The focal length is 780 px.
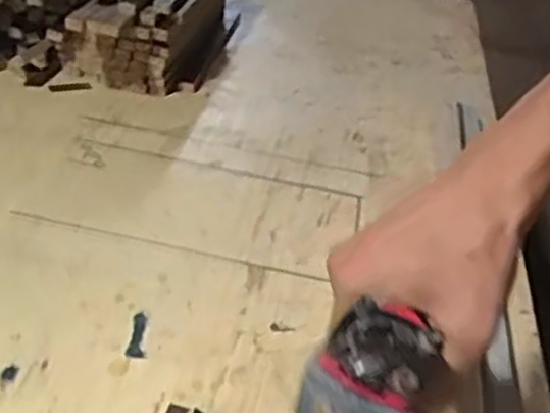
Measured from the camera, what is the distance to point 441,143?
92.8cm

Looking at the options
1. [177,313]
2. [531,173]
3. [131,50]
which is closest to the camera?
[531,173]

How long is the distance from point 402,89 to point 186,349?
606 millimetres

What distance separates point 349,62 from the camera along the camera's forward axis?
3.716 feet

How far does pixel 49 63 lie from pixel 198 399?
559 millimetres

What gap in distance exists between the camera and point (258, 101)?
3.166 ft

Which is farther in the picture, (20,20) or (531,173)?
(20,20)

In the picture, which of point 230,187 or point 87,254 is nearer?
point 87,254

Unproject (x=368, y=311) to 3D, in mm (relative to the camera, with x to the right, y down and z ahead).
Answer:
(40, 44, 339)

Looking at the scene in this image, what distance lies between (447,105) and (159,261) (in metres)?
0.51

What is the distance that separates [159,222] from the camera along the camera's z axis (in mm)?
709

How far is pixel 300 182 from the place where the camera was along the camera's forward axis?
0.81m

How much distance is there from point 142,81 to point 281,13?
0.43 metres

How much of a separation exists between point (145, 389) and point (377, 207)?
34.6 centimetres

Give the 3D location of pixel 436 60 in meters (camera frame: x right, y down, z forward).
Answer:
(0.238, -0.216, 1.174)

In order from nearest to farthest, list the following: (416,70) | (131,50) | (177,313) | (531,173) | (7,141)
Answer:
1. (531,173)
2. (177,313)
3. (7,141)
4. (131,50)
5. (416,70)

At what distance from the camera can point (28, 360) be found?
0.54 metres

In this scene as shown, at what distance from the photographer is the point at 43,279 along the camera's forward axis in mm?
618

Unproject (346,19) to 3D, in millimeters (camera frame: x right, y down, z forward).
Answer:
(117, -306, 1288)

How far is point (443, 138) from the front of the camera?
93.9cm

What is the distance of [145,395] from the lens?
52.8 cm

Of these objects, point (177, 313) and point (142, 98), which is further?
point (142, 98)

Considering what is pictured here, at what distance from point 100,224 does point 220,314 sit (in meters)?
0.15
